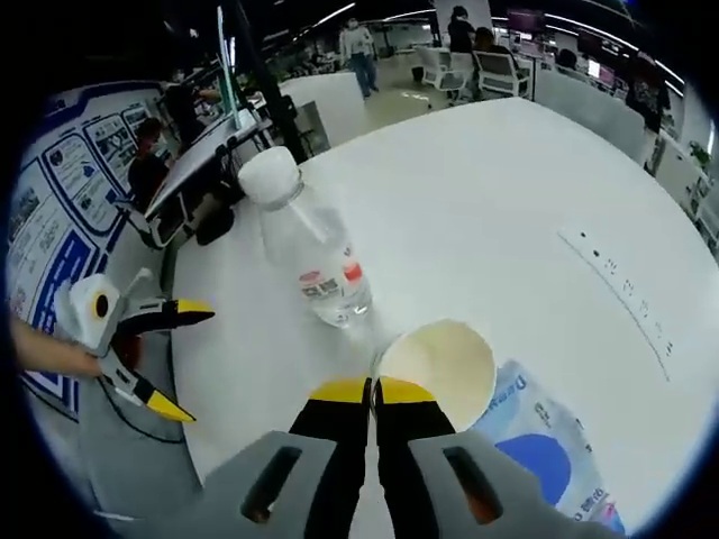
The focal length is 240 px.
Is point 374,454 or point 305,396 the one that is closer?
point 374,454

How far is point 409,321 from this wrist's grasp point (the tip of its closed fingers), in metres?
0.102

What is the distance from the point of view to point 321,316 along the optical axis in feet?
0.671

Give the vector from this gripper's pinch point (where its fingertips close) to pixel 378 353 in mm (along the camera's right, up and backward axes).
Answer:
(-4, -20, -87)

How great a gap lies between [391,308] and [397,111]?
3.111m

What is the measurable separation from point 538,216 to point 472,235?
0.115 metres

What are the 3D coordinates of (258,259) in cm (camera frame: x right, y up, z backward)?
(-16.5, 2.0, -32.2)

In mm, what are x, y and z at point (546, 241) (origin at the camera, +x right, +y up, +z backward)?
(222, 40, -238)

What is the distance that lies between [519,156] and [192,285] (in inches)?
25.35

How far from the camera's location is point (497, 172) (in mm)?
327

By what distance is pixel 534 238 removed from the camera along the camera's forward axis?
244 mm

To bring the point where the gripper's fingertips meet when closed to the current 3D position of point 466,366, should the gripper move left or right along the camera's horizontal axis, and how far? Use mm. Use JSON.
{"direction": "right", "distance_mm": 39}

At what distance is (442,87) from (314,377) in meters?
2.778

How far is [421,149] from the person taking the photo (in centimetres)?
39.9

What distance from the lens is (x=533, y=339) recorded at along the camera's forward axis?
0.605 ft

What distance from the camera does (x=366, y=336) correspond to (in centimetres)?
22.6

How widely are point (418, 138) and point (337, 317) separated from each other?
1.349 ft

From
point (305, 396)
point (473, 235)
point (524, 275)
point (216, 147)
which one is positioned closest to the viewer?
point (305, 396)

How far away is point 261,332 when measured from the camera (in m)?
0.252

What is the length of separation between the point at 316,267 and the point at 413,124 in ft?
1.670

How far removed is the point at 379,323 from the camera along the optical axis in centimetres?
23.1

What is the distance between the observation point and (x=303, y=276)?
147 mm

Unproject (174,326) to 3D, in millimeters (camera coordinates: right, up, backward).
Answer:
(-234, -63, -205)

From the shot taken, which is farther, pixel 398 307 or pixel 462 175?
pixel 462 175

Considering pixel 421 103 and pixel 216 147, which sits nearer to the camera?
pixel 216 147

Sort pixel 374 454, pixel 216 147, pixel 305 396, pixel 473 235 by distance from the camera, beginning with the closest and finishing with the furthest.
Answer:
1. pixel 374 454
2. pixel 305 396
3. pixel 473 235
4. pixel 216 147

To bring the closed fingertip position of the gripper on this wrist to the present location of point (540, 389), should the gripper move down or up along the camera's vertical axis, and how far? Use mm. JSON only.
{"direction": "down", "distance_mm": 44}
